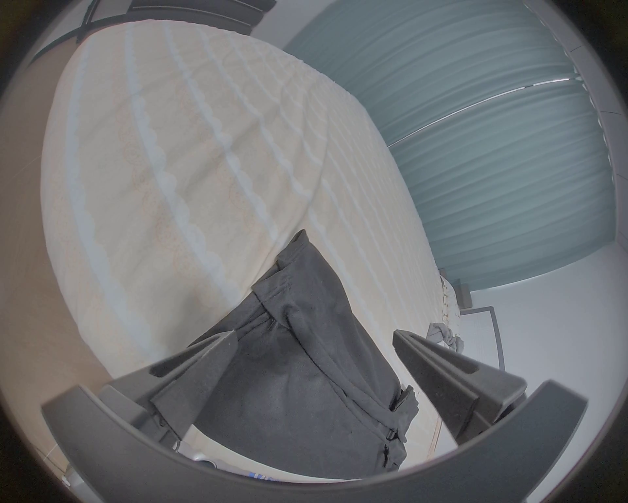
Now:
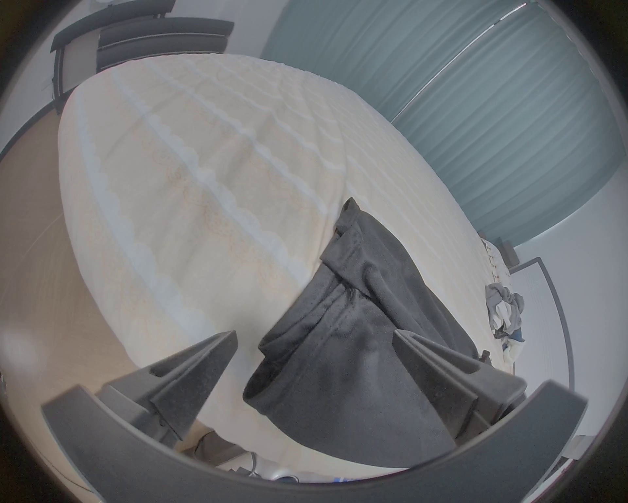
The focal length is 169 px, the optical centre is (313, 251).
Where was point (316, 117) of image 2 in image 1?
[307, 130]
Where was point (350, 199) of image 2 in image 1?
[302, 231]
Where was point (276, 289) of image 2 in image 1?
[207, 307]
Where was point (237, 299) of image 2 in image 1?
[171, 310]
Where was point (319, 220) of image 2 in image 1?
[265, 247]
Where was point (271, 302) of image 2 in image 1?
[200, 317]
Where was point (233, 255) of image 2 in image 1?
[175, 271]
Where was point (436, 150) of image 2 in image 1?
[424, 184]
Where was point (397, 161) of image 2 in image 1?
[376, 191]
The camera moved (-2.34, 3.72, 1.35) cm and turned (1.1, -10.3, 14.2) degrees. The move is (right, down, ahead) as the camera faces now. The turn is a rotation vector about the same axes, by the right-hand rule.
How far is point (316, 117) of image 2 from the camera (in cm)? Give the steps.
Same point in image 1: (307, 130)
Lens distortion: too large to triangulate
Depth ≈ 27.9 cm
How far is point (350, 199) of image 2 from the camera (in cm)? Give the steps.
Same point in image 1: (302, 231)
Lens distortion: small
Corrected for the turn = (302, 231) rotated by (-1.1, 10.3, -14.2) degrees = (328, 234)
Parallax in y = 234 - 199 = 35 px
Pixels from centre = 234 - 251 = -17 px
Depth = (focal length * move down - pixels from centre * move ahead) / parallax = (169 * 3.72 - (-17) * 1.35) / 35 = (628.68 - (-22.95)) / 35 = 651.63 / 35 = 18.6 cm
